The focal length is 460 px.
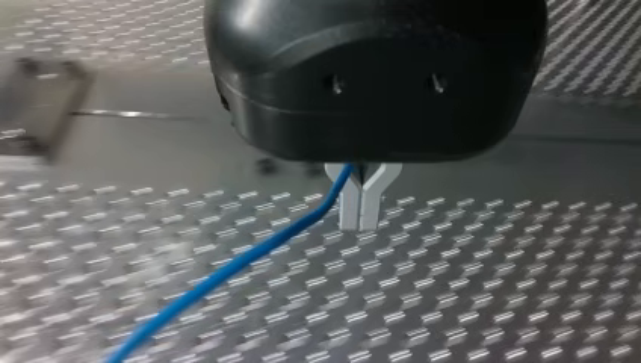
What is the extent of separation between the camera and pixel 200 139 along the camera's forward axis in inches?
11.95

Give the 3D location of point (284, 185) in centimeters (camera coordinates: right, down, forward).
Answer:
(-2.5, -0.7, 28.6)

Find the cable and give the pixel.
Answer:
[227, 271]

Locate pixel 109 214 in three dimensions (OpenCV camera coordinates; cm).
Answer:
(-11.9, 1.0, 25.4)

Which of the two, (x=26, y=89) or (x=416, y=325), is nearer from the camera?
(x=416, y=325)

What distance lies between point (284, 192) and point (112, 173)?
0.336 feet

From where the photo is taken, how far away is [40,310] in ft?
0.696

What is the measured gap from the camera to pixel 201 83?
34.5 centimetres

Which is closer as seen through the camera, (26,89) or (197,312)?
(197,312)

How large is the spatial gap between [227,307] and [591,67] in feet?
1.356

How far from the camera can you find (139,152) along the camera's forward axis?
289mm

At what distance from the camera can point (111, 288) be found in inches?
8.83

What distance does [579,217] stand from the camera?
30.2 centimetres

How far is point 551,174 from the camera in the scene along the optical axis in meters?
0.328

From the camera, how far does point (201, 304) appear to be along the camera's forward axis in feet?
0.739

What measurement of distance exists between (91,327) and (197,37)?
26.3 cm

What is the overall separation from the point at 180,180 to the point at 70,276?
80 mm

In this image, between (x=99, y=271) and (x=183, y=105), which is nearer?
(x=99, y=271)
